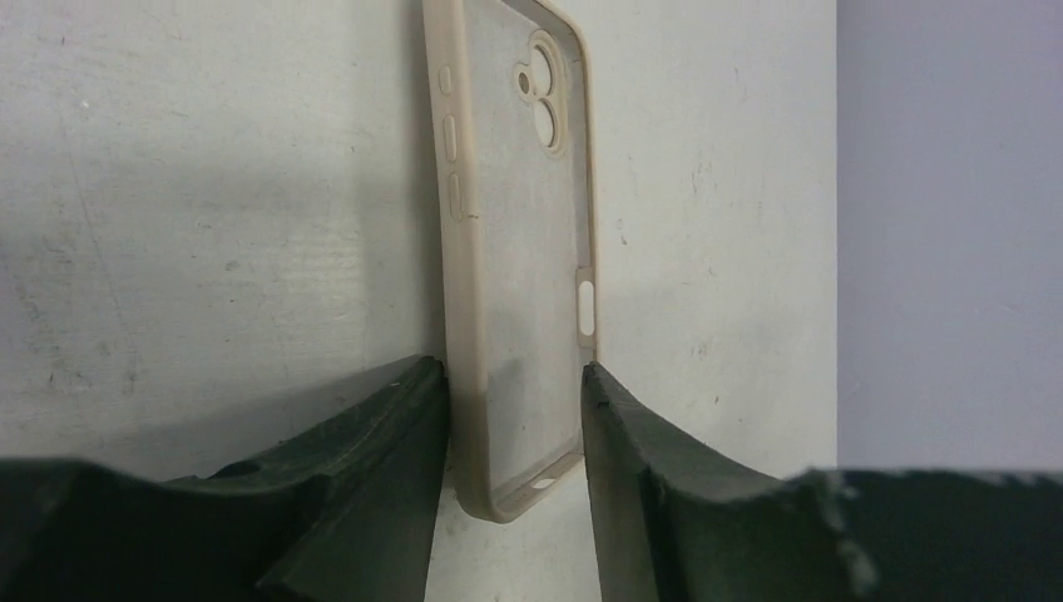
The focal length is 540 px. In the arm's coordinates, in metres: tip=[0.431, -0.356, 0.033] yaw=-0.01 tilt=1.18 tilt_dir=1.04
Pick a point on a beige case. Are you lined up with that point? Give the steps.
Beige case: pixel (514, 169)
Going straight down, the gripper lands at: (495, 368)
Gap right in the image ≈ 0.005 m
Gap up in the image ≈ 0.057 m
Image right, in the arm's axes = (cos(yaw), sin(yaw)) = (cos(-0.01), sin(-0.01)) = (1.000, -0.010)
Image up, in the arm's axes = (-sin(yaw), cos(yaw)) = (0.010, 1.000)
Move = gap right × image right + gap up × image up = 0.005 × (1.000, -0.010) + 0.057 × (0.010, 1.000) = (0.006, 0.057) m
Target = tip + move = (0.431, -0.356) + (0.006, 0.057) = (0.437, -0.299) m
Length of the move = √(0.006² + 0.057²) = 0.057 m
Lined up (within 0.02 m)? 0.057 ≥ 0.02, so no
